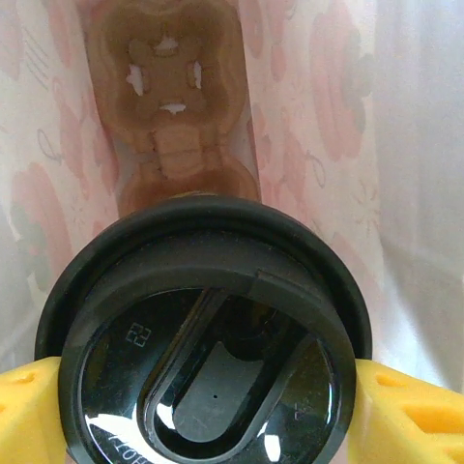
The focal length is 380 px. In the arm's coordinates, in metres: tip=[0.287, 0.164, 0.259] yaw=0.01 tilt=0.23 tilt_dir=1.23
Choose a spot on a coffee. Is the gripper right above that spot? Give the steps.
Coffee: pixel (208, 291)
Spot straight below the gripper: (205, 382)
Error right in the picture ≈ 0.000 m
Error up in the picture ≈ 0.027 m
Picture right, in the arm's axes = (cos(yaw), sin(yaw)) = (cos(0.01), sin(0.01)) = (1.000, 0.010)
Picture up, in the arm's axes = (-sin(yaw), cos(yaw)) = (-0.010, 1.000)
Move = error right × picture right + error up × picture up = 0.000 × (1.000, 0.010) + 0.027 × (-0.010, 1.000) = (0.000, 0.027) m
Goal = tip + move = (0.287, 0.164) + (0.000, 0.027) = (0.287, 0.191) m
Distance to move = √(0.000² + 0.027²) = 0.027 m
Lined up (within 0.02 m)? 0.027 ≥ 0.02, so no
